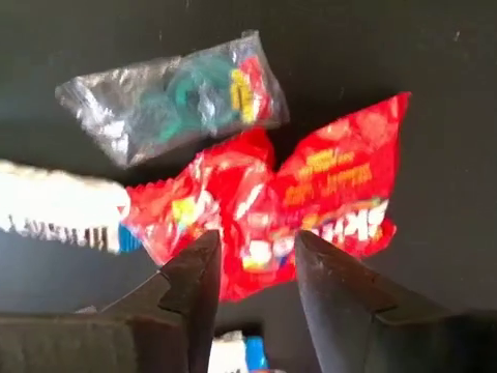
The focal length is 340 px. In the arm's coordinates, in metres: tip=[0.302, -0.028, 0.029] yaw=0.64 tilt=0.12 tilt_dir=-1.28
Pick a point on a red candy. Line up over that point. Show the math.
Red candy: at (295, 212)
Going straight down, the gripper lands at: (260, 224)
Error right in the picture ≈ 0.012 m
Error up in the picture ≈ 0.005 m
Picture right, in the arm's axes = (cos(yaw), sin(yaw)) = (cos(0.64), sin(0.64)) = (0.802, 0.597)
Picture up, in the arm's axes = (-sin(yaw), cos(yaw)) = (-0.597, 0.802)
Move = error right · picture right + error up · picture up = 0.012 · (0.802, 0.597) + 0.005 · (-0.597, 0.802) = (0.007, 0.011) m
Goal = tip + move = (0.302, -0.028) + (0.007, 0.011) = (0.309, -0.017) m
Length of the move = √(0.007² + 0.011²) = 0.013 m
Lined up to begin with (within 0.02 m)? 0.013 < 0.02, so yes
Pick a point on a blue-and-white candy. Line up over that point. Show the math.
Blue-and-white candy: at (27, 202)
Going straight down, the gripper lands at: (260, 224)
Error right in the picture ≈ -0.099 m
Error up in the picture ≈ -0.002 m
Picture right, in the arm's axes = (cos(yaw), sin(yaw)) = (cos(0.64), sin(0.64)) = (0.802, 0.597)
Picture up, in the arm's axes = (-sin(yaw), cos(yaw)) = (-0.597, 0.802)
Move = error right · picture right + error up · picture up = -0.099 · (0.802, 0.597) + (-0.002) · (-0.597, 0.802) = (-0.078, -0.061) m
Goal = tip + move = (0.302, -0.028) + (-0.078, -0.061) = (0.224, -0.089) m
Length of the move = √((-0.078)² + (-0.061)²) = 0.099 m
Lined up to begin with (within 0.02 m)? 0.099 ≥ 0.02, so no
